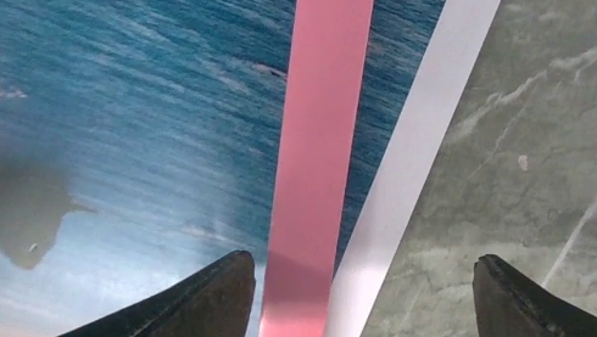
The spot at <472, 106> lies at roughly 17.5 cm from the camera.
The spot at <59, 54> lies at roughly 16.9 cm from the camera.
The spot at <94, 71> lies at roughly 17.0 cm from the camera.
The spot at <256, 330> lies at roughly 18.9 cm from the camera.
The spot at <402, 240> lies at roughly 18.5 cm from the camera.
